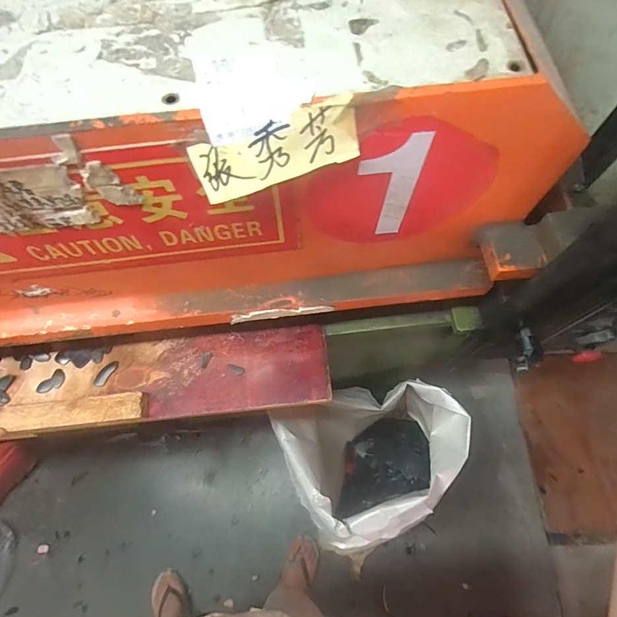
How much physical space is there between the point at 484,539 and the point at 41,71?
4.631ft

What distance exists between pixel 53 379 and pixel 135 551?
97.5cm

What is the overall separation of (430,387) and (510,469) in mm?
657

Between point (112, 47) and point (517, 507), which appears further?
point (517, 507)

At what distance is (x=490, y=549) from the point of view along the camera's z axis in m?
1.171

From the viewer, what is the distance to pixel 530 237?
1.235 ft

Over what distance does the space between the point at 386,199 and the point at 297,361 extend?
25.3 cm

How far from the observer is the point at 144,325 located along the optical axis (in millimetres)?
440

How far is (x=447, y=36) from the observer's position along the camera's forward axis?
0.839 ft

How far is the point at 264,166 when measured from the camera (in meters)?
0.255

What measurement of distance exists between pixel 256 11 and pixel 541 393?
138.3 cm

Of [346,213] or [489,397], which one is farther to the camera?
[489,397]

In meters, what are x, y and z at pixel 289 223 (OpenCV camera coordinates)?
(-0.016, -0.070, 0.337)

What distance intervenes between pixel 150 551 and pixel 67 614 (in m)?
0.254

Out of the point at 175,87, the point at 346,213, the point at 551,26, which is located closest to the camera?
the point at 175,87

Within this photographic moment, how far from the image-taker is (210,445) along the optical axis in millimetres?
1318

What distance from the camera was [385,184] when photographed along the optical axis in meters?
0.304

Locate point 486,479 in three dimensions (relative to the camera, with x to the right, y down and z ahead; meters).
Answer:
(0.532, 0.513, 1.215)

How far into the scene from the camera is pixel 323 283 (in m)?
0.439

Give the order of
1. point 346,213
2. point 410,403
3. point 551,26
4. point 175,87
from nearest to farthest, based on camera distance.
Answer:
point 175,87
point 346,213
point 551,26
point 410,403

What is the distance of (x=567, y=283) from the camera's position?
0.344 m

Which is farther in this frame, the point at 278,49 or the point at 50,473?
the point at 50,473

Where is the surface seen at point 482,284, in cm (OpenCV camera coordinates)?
(19.0, -2.7, 44.7)
